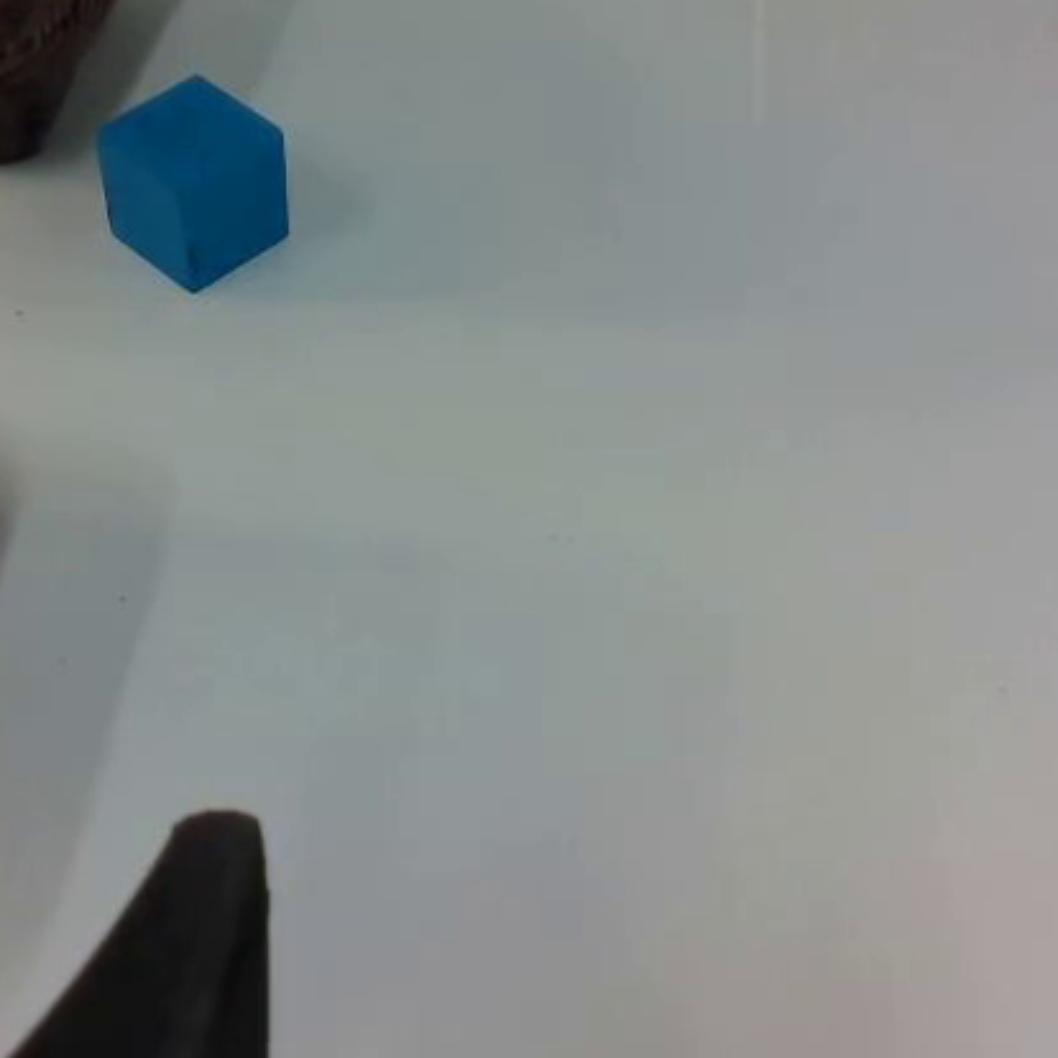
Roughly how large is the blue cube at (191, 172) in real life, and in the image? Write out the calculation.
Real size ~ 6.7 cm
Endpoints: (147, 100), (245, 261)
Apparent size = sqrt((245 - 147)**2 + (261 - 100)**2) = 188 px
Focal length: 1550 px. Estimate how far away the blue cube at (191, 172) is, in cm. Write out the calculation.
Depth = focal length * real size / apparent size = 1550 * 6.7 / 188 = 55.2 cm
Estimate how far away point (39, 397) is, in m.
0.54
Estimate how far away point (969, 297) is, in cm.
56.5
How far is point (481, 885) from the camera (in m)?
0.42
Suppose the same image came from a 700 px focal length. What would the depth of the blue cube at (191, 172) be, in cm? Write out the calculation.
Depth = focal length * real size / apparent size = 700 * 6.7 / 188 = 24.9 cm
